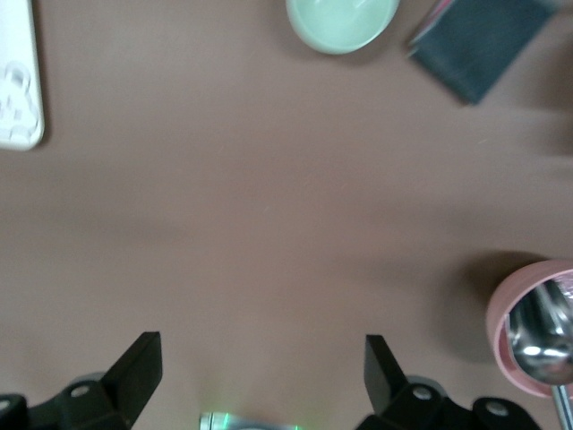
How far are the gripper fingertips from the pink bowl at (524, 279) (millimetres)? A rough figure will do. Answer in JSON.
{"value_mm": 423}
